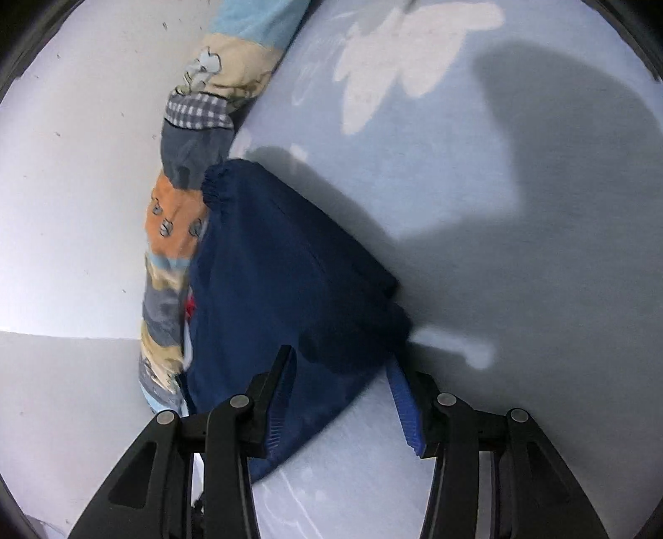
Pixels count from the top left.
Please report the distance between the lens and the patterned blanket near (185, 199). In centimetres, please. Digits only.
41.4
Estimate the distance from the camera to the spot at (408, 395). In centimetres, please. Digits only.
7.8
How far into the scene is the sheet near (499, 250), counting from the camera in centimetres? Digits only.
7.6
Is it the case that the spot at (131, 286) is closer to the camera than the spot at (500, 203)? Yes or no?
no
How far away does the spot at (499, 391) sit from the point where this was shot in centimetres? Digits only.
6.9
